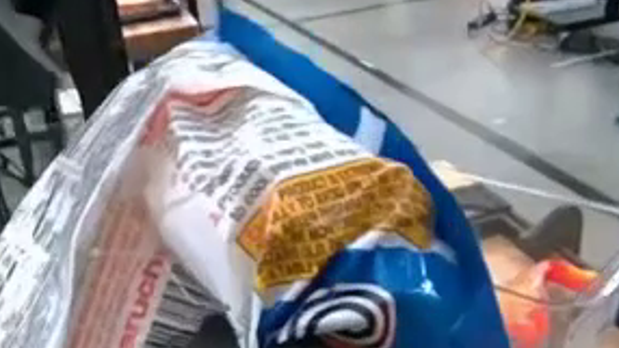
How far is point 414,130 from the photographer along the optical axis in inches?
130.29

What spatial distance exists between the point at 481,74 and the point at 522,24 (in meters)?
0.717

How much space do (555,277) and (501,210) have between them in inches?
9.28

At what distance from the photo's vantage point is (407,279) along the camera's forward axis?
0.102 m

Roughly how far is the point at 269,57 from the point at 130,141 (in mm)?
31

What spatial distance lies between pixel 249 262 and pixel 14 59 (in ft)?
0.497

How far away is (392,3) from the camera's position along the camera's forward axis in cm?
550.0

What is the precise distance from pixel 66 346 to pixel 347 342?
1.67 inches

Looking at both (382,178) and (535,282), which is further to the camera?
(535,282)

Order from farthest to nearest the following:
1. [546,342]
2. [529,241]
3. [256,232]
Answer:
[529,241] → [546,342] → [256,232]

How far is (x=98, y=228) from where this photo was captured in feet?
0.350

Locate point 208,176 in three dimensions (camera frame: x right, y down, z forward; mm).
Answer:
(-15, 0, 103)

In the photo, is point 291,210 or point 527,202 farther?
point 527,202

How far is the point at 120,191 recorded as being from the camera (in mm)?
108

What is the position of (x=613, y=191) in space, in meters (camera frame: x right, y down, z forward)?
(1.030, 0.070, 2.681)

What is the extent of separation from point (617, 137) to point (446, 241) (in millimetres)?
3210

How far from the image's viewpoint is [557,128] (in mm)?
3233

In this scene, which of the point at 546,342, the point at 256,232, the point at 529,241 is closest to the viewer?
the point at 256,232

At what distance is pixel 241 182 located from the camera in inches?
3.98

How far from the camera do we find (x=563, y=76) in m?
3.776

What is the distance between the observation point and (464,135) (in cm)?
324.1

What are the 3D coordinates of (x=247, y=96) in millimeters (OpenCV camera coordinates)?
(-10, -13, 116)

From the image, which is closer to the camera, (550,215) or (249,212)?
(249,212)
